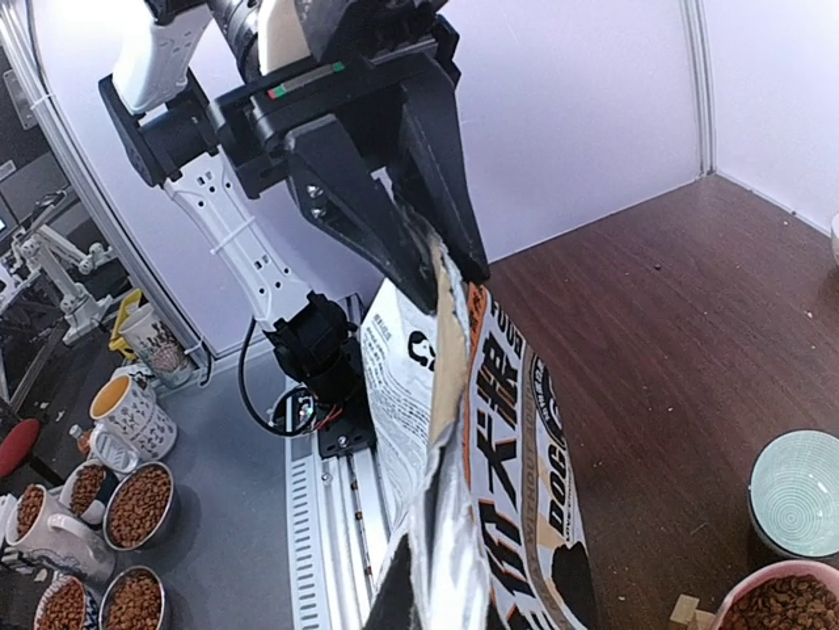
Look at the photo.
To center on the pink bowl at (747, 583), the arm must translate right.
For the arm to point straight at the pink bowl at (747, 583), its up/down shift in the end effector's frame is 6.5 inches down.
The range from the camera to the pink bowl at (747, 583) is 8.2 inches.
